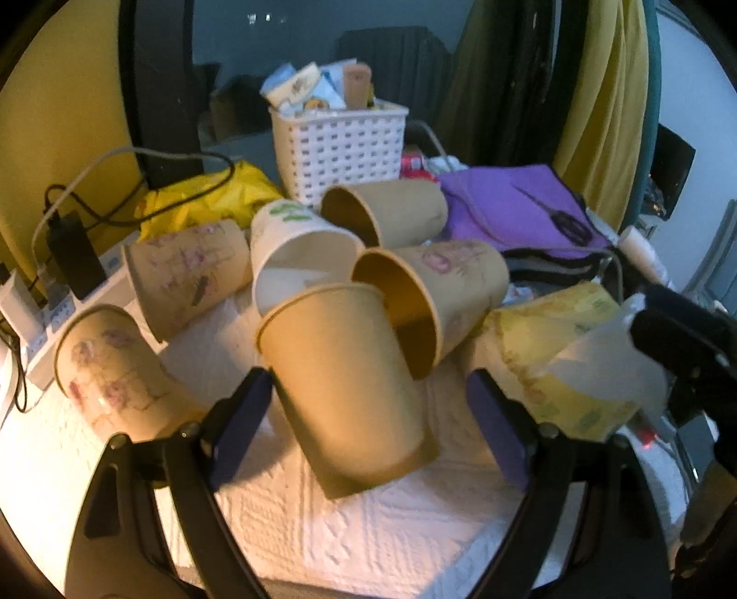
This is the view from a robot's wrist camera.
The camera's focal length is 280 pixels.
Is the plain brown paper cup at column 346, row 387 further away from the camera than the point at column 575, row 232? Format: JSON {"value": false}
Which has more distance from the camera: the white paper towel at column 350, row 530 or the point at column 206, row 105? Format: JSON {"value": "point at column 206, row 105"}
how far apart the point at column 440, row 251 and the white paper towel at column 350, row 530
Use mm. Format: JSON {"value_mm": 152}
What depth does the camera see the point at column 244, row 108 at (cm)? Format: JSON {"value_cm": 28.4}
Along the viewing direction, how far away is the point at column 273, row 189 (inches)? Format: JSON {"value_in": 8.6}
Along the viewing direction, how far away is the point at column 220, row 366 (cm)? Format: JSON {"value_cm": 16.1}
